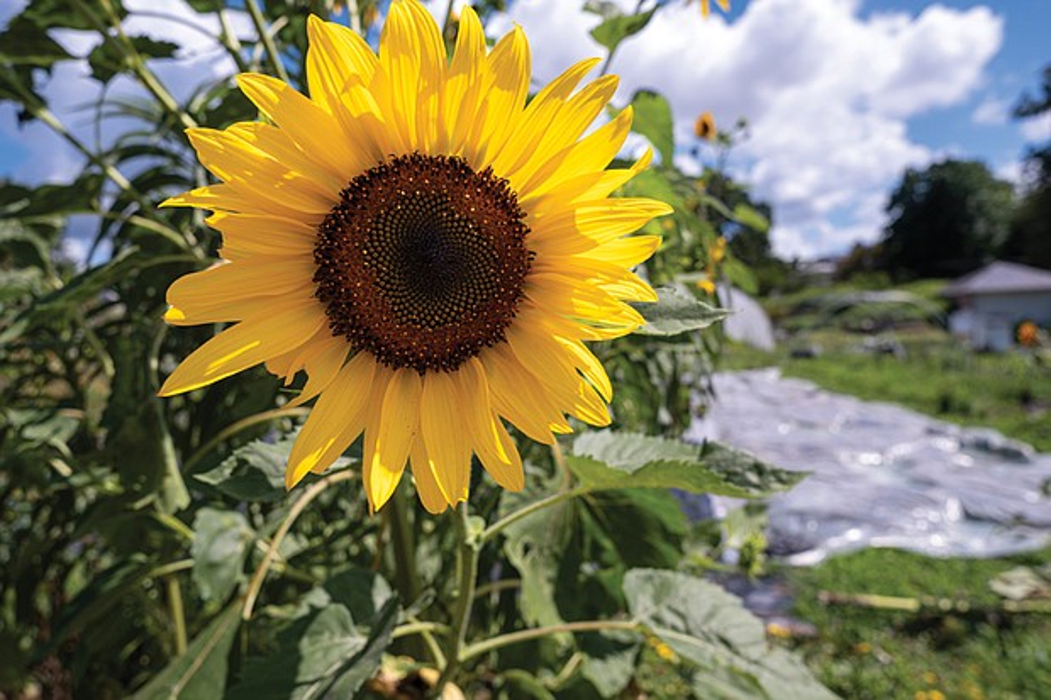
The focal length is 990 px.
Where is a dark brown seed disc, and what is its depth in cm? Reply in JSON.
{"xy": [422, 261], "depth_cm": 37.4}
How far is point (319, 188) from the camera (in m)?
0.363
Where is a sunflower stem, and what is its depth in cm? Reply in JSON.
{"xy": [461, 597], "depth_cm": 43.2}
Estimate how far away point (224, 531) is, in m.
0.475
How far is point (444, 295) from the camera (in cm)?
38.0
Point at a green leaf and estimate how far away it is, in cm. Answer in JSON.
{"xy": [672, 466], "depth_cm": 38.9}
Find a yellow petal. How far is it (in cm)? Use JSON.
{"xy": [244, 348], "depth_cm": 35.1}
